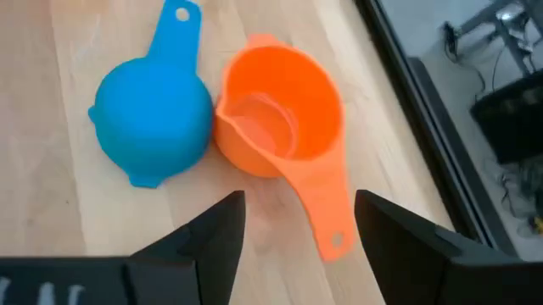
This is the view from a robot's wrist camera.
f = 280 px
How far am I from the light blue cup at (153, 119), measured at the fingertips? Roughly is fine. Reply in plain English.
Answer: The straight-line distance between the gripper tips and the light blue cup at (153, 119) is 9 centimeters.
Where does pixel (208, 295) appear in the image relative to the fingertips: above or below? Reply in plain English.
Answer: Pixel (208, 295) appears below the fingertips in the image.
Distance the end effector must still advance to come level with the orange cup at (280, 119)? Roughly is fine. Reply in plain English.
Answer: Along where the gripper points, the separation between its tips and the orange cup at (280, 119) is 12 centimeters.
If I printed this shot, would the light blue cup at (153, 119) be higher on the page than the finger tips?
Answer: Yes.
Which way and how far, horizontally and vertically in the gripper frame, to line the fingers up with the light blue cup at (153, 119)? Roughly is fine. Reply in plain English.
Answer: Aligning the claw with the light blue cup at (153, 119) in the gripper's frame takes 8 centimeters left and 2 centimeters up.
